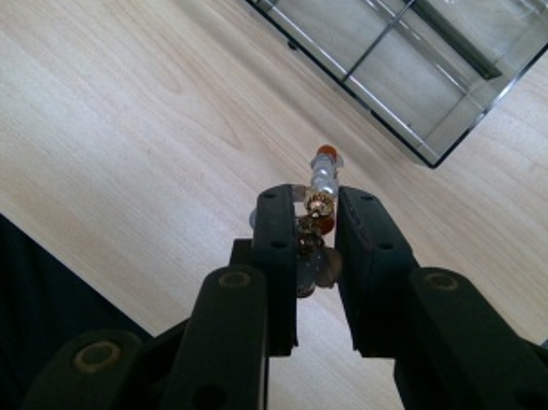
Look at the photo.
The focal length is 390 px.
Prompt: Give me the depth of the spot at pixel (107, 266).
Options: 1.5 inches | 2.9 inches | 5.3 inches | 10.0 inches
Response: 10.0 inches

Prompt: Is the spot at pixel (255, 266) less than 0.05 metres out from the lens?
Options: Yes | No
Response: No

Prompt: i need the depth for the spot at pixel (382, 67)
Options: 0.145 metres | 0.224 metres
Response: 0.224 metres

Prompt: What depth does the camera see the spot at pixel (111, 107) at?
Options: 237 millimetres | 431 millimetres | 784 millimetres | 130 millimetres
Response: 237 millimetres

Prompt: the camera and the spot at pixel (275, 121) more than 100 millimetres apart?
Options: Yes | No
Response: Yes

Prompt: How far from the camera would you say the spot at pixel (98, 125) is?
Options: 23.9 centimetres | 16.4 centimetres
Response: 23.9 centimetres

